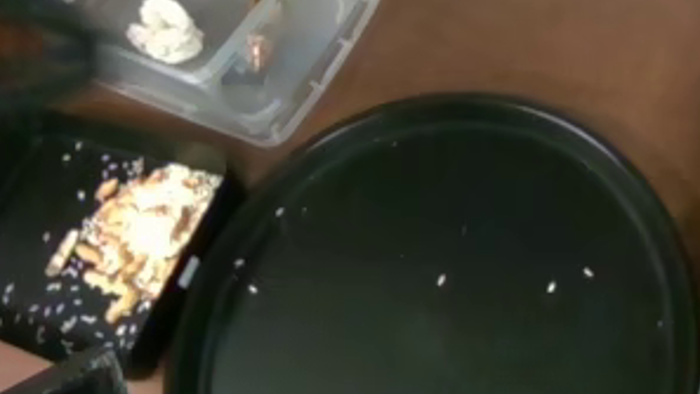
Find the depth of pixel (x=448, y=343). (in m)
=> 0.518
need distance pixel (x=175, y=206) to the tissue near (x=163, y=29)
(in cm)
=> 17.1
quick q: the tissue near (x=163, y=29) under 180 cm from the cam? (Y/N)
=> Y
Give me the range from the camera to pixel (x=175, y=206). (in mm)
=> 668
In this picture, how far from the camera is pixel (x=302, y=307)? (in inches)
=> 22.7
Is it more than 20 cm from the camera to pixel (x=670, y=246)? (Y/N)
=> Y
